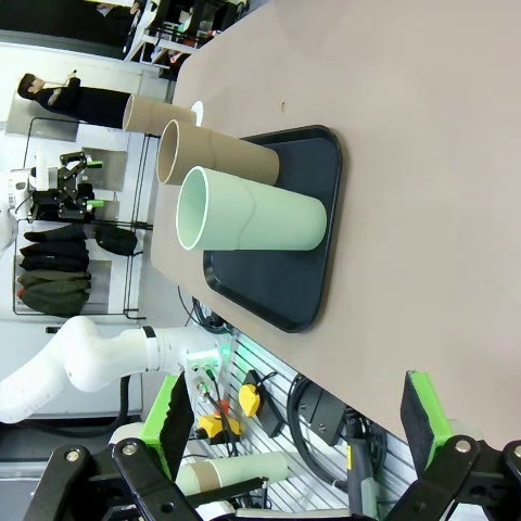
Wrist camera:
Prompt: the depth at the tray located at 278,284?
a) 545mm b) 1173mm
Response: a

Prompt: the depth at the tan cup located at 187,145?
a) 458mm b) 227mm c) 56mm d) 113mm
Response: a

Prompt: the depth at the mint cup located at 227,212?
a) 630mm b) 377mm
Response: b

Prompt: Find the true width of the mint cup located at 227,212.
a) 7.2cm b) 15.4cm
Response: a

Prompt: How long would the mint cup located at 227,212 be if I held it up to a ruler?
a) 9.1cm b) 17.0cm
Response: b

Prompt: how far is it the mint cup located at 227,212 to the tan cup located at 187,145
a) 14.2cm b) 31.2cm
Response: a

